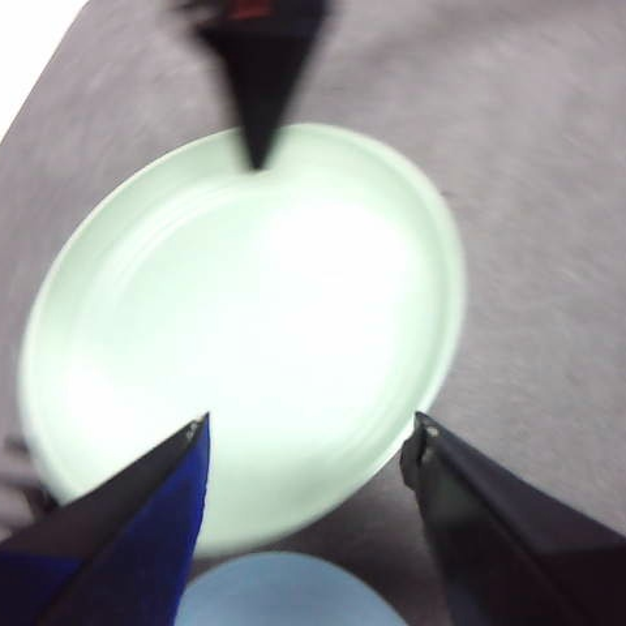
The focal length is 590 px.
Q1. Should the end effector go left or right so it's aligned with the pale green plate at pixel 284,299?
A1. Left.

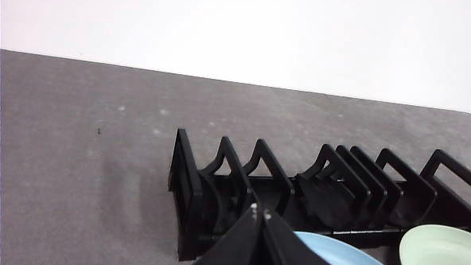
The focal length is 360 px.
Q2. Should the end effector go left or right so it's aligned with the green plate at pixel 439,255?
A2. Right.

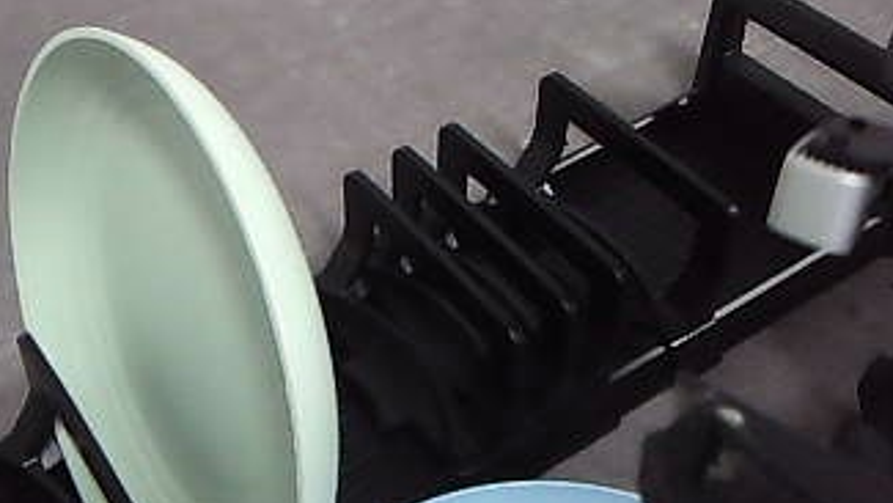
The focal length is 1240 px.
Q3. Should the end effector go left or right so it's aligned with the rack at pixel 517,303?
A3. Right.

